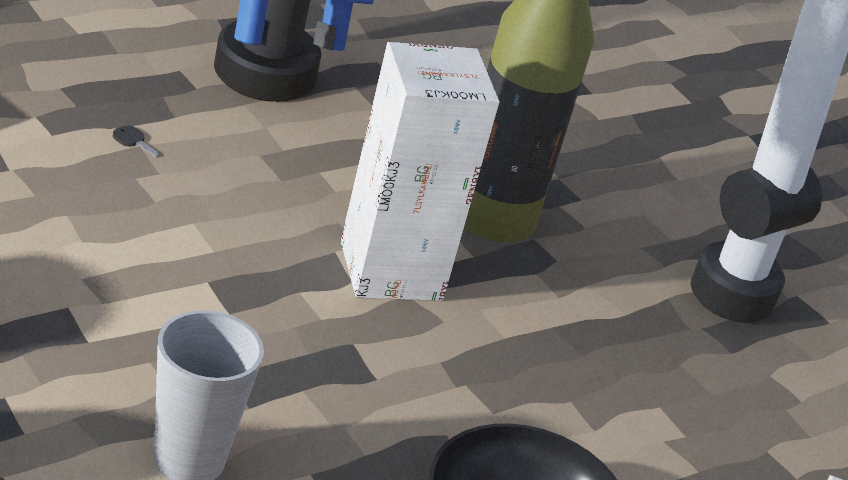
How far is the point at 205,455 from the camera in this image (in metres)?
1.226

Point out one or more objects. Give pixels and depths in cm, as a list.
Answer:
- cup (201,402): 118.8 cm
- box (417,170): 137.5 cm

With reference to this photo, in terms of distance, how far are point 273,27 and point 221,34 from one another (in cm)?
6.1

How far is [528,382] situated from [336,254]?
19.4 cm

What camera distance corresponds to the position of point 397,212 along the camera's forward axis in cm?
139.6

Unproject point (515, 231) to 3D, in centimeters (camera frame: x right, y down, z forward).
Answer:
(7.6, -0.7, 154.0)

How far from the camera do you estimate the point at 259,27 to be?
1169 mm

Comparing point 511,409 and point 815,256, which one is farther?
point 815,256

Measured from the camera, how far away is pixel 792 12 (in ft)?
6.541

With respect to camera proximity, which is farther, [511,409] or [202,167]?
[202,167]

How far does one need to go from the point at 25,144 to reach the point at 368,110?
316 millimetres

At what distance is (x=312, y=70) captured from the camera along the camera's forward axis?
64.54 inches

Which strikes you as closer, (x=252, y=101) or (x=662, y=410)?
(x=662, y=410)

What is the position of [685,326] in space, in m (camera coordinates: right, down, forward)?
(0.213, 0.070, 1.504)

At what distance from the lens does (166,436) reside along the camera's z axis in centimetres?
122.1

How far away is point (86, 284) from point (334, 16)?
31.8cm

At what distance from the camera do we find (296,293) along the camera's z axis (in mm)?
1431

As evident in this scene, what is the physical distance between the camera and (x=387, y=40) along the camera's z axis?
176.5 cm
